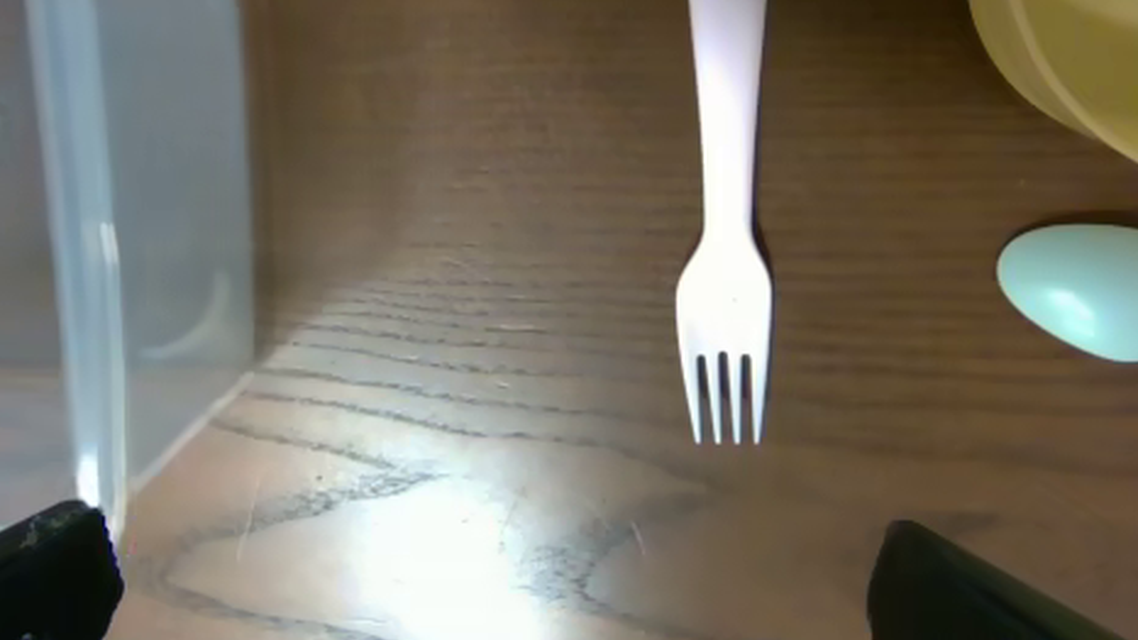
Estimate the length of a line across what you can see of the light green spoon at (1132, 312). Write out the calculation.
Physical size ≈ 3.5 cm
Opposite edges: (1132, 362), (1134, 228)
Apparent size = √((1134 - 1132)² + (362 - 228)²) = 134 px
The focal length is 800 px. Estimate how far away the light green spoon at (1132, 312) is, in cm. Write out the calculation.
Distance from the camera = focal length × physical size / apparent size = 800 × 3.5 / 134 = 20.9 cm
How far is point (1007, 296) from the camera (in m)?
0.211
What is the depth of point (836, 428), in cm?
22.5
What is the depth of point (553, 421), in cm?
23.6
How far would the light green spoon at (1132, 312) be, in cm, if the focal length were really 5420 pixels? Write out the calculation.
Distance from the camera = focal length × physical size / apparent size = 5420 × 3.5 / 134 = 141.6 cm
